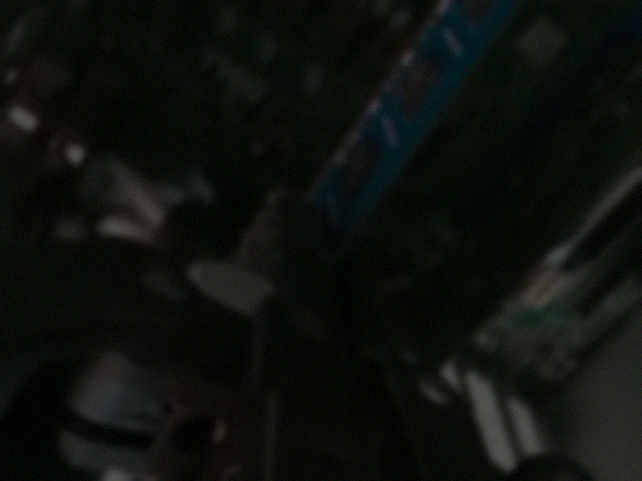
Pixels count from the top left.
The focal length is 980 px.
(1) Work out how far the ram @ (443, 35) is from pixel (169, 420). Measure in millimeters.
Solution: Around 76 millimeters, point to point.
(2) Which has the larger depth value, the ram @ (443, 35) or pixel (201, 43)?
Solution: Pixel (201, 43) is further away.
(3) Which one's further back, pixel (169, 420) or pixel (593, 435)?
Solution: It would be pixel (593, 435).
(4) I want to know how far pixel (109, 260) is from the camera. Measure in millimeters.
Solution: About 117 millimeters.
